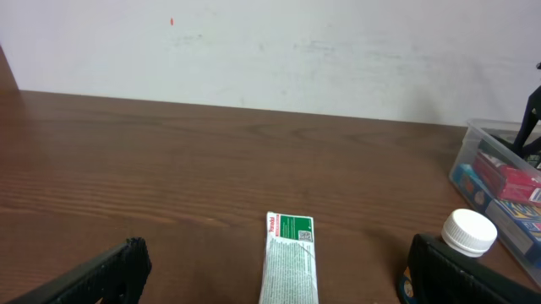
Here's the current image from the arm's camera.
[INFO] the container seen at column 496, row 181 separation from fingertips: 37.7 centimetres
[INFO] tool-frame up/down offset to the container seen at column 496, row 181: down by 11.1 centimetres
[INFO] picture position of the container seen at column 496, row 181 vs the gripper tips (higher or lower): higher
